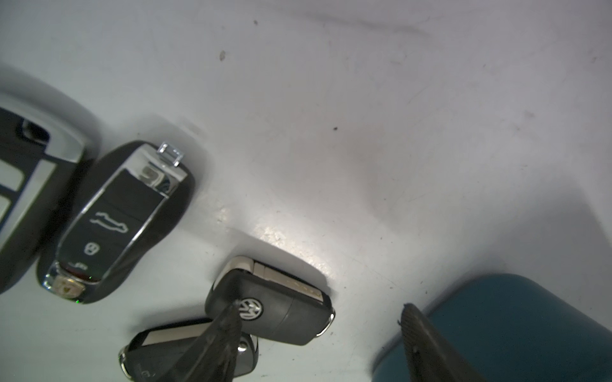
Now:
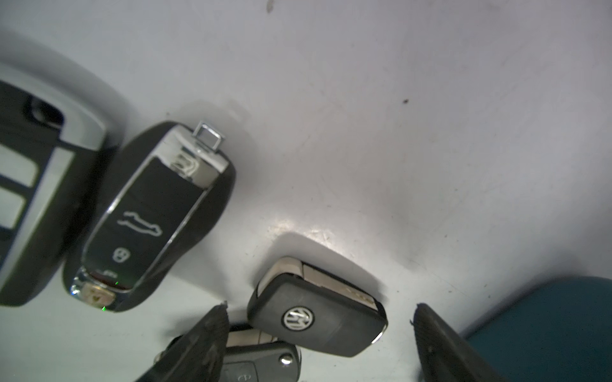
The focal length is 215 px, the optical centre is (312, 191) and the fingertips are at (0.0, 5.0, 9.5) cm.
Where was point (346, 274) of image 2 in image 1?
[296, 271]
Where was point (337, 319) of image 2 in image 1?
[284, 309]
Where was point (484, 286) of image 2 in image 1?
[420, 282]
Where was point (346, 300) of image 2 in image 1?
[291, 292]
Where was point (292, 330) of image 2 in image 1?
[245, 319]
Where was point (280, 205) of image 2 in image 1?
[236, 210]
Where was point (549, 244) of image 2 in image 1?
[470, 246]
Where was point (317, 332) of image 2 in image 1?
[267, 321]
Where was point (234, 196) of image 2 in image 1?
[194, 202]
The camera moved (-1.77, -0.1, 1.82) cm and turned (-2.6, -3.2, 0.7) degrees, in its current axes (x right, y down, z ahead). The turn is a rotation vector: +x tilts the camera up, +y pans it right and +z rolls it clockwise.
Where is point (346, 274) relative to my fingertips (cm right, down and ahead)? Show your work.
In image 1: (296, 271)
Lens distortion: small
With the camera's turn undone = (296, 271) rotated by (2.6, 3.2, -0.7) degrees = (309, 260)
Disparity in x = 309 − 346 = -37 px
Pixels from centre = 309 − 312 = -3 px
Depth = (focal length × move right − pixels from centre × move ahead) / disparity = (215 × (-1.77) − (-3) × 1.82) / (-37) = (-380.55 − (-5.46)) / (-37) = -375.09 / (-37) = 10.1 cm
Right of the camera ≈ 1.6 cm
Down from the camera ≈ 3.7 cm
Offset = (right, down, depth) − fingertips = (1.6, 3.7, 10.1) − (0.0, 5.0, 9.5) = (1.6, -1.3, 0.6) cm
If I closed now, would that point be between the fingertips? maybe
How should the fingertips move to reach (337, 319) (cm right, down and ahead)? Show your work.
In image 1: (284, 309)
Lens distortion: small
With the camera's turn undone = (284, 309) rotated by (2.6, 3.2, -0.7) degrees = (298, 296)
Disparity in x = 298 − 337 = -39 px
Pixels from centre = 298 − 312 = -14 px
Depth = (focal length × move right − pixels from centre × move ahead) / disparity = (215 × (-1.77) − (-14) × 1.82) / (-39) = (-380.55 − (-25.48)) / (-39) = -355.07 / (-39) = 9.1 cm
Right of the camera ≈ 1.0 cm
Down from the camera ≈ 5.1 cm
Offset = (right, down, depth) − fingertips = (1.0, 5.1, 9.1) − (0.0, 5.0, 9.5) = (1.0, 0.1, -0.4) cm
If I closed now, would that point be between the fingertips? yes
